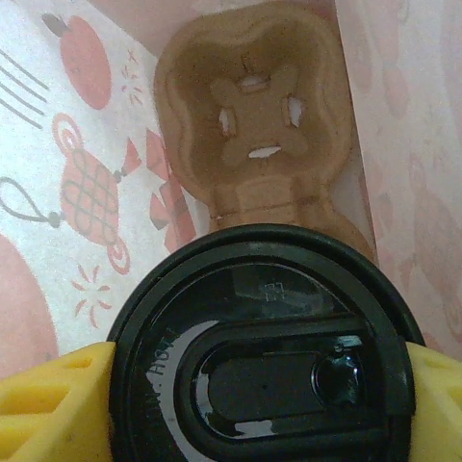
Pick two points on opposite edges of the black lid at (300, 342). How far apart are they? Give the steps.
True size ≈ 7.7 cm
Edges: (117, 343), (423, 342)
Apparent size = √((423 - 117)² + (343 - 342)²) = 306 px
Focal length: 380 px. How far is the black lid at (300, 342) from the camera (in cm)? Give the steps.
Distance from the camera = focal length · true size / apparent size = 380 · 7.7 / 306 = 9.6 cm
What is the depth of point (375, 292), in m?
0.10
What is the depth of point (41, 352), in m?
0.13
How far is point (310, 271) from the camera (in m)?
0.10
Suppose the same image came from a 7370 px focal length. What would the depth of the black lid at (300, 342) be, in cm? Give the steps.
Distance from the camera = focal length · true size / apparent size = 7370 · 7.7 / 306 = 185.5 cm
